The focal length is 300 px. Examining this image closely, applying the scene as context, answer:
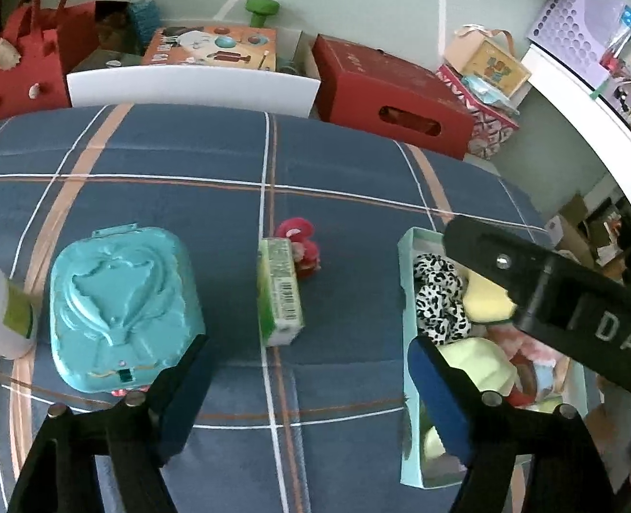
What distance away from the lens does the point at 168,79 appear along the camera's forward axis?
1.083 ft

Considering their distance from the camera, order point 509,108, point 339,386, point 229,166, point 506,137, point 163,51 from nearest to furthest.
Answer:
point 339,386, point 229,166, point 163,51, point 509,108, point 506,137

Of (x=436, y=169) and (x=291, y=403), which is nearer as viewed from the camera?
(x=291, y=403)

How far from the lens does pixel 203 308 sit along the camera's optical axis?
0.209 m

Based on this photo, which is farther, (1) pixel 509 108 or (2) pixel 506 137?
(2) pixel 506 137

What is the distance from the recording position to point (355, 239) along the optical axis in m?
0.287

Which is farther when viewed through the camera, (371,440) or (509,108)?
(509,108)

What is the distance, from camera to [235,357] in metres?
0.197

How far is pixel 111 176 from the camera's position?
0.241 meters

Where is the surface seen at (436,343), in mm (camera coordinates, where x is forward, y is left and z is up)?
(219, -99, -70)

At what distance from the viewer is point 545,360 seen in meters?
0.238

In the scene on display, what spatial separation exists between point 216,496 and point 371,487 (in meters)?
0.112

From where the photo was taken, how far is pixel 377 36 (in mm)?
574

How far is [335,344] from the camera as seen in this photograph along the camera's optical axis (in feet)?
0.737

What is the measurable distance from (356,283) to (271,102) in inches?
12.06

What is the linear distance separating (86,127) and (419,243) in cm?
42.4

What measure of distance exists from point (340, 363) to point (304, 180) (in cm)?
19.1

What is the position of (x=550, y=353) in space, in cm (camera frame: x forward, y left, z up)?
(24.0, -26.3, -10.7)

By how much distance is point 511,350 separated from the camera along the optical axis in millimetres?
234

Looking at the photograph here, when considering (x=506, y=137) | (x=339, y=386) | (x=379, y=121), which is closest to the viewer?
(x=339, y=386)

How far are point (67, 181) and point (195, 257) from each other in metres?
0.179

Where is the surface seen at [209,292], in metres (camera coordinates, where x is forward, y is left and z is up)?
(0.217, 0.081, -0.027)

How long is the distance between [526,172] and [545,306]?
1372 millimetres
